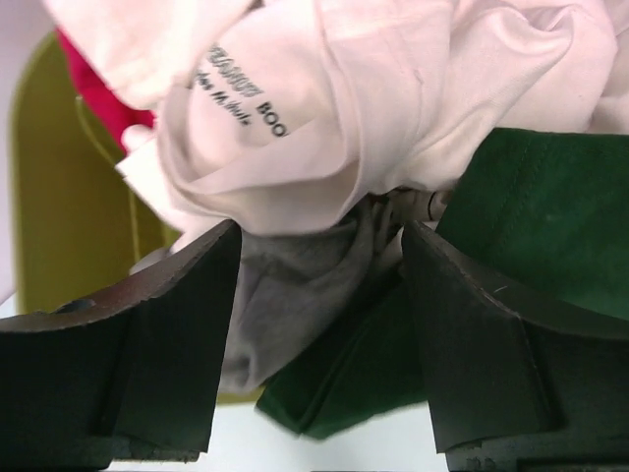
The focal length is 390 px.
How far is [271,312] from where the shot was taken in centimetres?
16.9

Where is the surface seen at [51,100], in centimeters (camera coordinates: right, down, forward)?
(-22.0, -10.9, 29.1)

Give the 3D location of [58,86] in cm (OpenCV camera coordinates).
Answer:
(-21.5, -12.0, 29.1)

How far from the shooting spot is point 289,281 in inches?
6.74

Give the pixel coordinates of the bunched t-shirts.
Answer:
[324,108]

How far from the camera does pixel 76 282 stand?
0.30 meters

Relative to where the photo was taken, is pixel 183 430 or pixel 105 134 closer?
pixel 183 430

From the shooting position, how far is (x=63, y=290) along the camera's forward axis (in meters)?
0.29

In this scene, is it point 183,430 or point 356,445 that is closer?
point 183,430

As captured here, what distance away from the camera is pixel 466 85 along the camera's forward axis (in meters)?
0.14

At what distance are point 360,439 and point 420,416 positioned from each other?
0.202ft

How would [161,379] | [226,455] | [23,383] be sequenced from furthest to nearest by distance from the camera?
[226,455]
[161,379]
[23,383]

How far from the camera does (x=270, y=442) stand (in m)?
0.38

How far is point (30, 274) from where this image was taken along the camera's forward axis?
273 mm

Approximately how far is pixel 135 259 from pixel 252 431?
213 millimetres

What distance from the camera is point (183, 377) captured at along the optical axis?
9.6 cm

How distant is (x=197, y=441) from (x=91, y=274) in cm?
26.8

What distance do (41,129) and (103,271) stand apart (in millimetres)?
125
